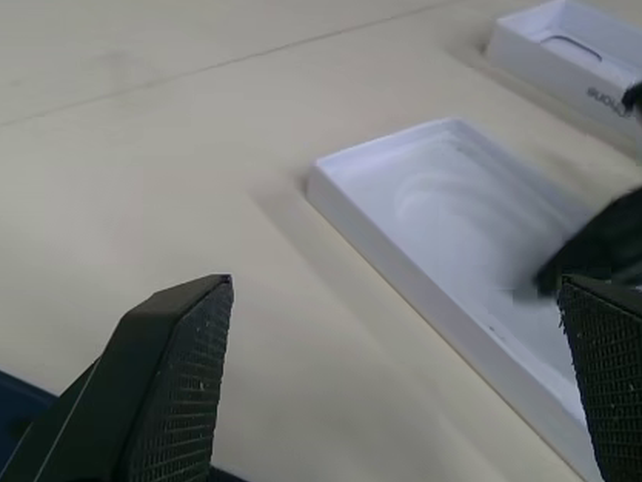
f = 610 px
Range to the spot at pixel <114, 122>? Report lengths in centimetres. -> 28.4 cm.
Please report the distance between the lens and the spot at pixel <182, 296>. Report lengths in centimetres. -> 9.0 cm.
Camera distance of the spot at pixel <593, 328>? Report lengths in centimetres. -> 9.0 cm.
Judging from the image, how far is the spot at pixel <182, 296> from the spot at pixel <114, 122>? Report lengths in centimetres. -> 21.8 cm.
